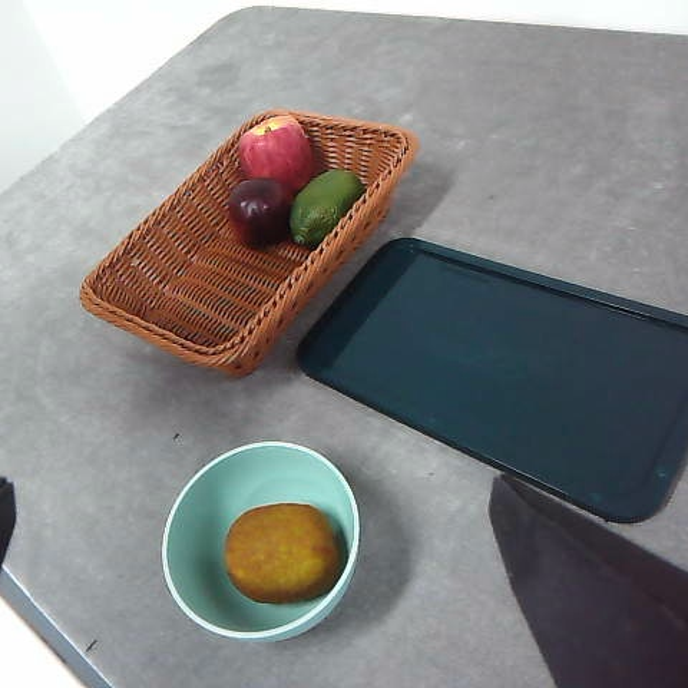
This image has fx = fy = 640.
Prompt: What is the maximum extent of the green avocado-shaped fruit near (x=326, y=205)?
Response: Maybe 3.0 in.

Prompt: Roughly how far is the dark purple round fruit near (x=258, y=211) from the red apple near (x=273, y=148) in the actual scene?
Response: About 2.8 in, straight-line.

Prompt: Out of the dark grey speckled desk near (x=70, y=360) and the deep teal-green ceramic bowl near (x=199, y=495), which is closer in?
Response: I'd say the deep teal-green ceramic bowl.

